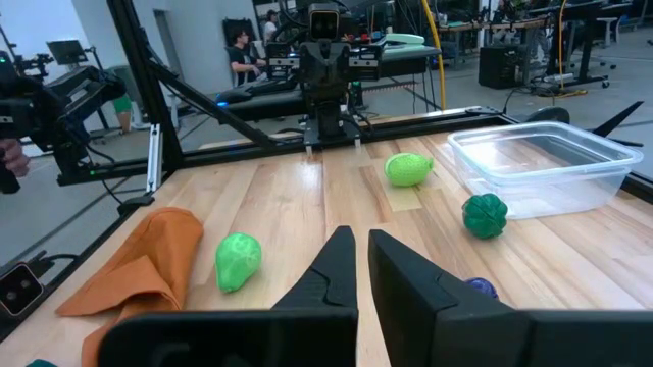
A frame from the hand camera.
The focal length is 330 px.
the spot at <355, 333> depth value ... 0.04 metres
the spot at <362, 64> camera distance ... 0.54 metres
estimated 3D distance, the spot at <188, 23> to the spot at <294, 245> ... 5.59 metres
the spot at <355, 333> / the spot at <135, 208> distance ... 0.65 metres
the spot at <188, 23> distance from lens ... 4.98 metres
the spot at <625, 67> z-depth ... 4.23 metres
